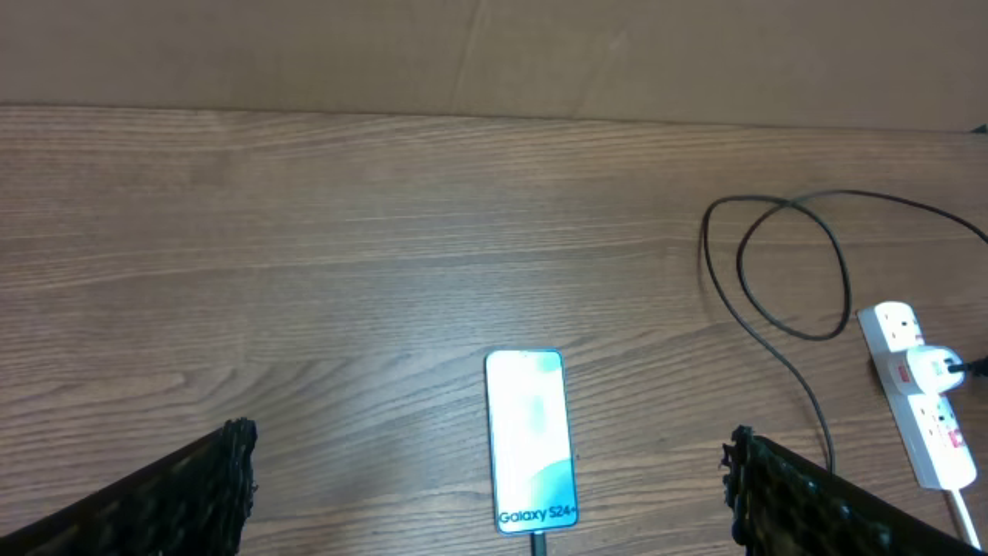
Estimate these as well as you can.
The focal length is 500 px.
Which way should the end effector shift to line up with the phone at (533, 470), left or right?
right
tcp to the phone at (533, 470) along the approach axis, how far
10.2 inches
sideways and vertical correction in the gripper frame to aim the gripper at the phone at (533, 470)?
right 1.3 inches and down 11.0 inches
